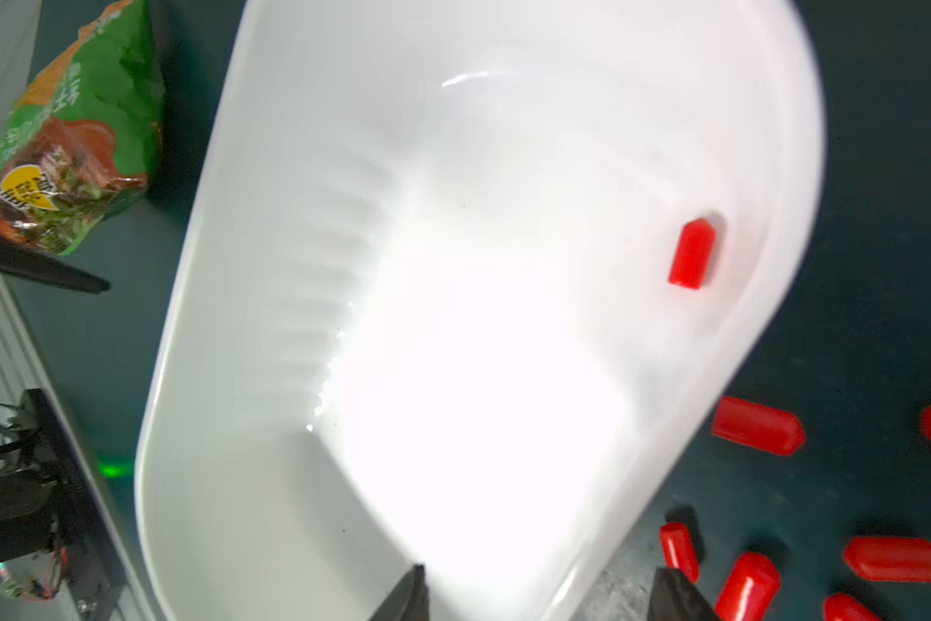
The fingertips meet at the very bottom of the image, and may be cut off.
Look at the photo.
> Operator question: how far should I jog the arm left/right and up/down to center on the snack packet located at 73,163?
You'd go 0.242 m to the left and 0.078 m up.
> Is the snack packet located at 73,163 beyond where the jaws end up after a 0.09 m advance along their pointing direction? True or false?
true
